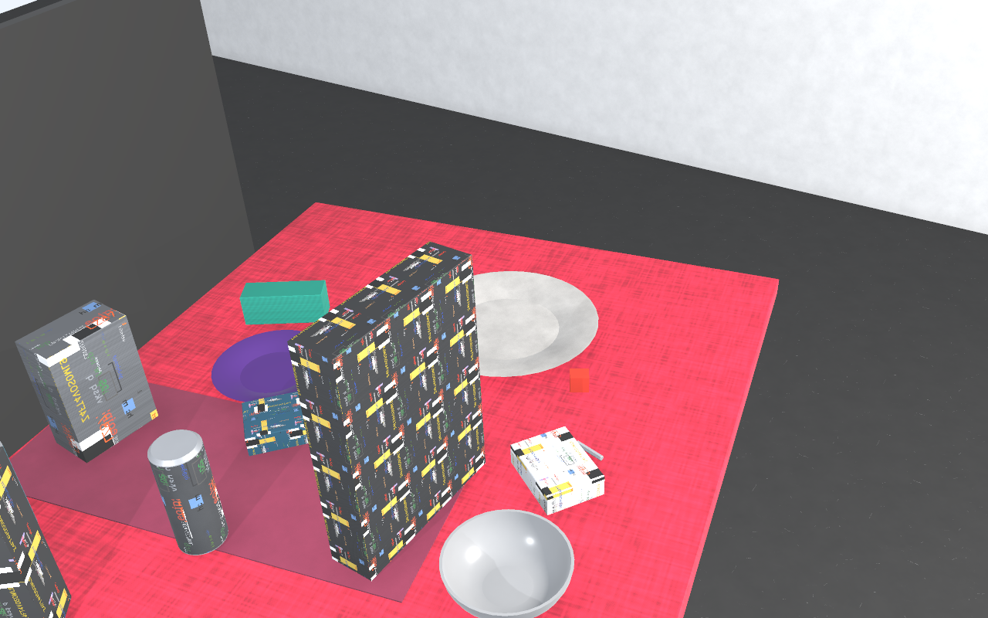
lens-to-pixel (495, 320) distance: 1.292 m
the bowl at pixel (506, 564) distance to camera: 0.931 m
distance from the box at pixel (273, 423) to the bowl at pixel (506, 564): 0.339 m
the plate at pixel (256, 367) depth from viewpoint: 1.222 m
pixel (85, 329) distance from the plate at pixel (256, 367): 0.237 m
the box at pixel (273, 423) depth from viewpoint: 1.087 m
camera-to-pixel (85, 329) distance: 1.046 m
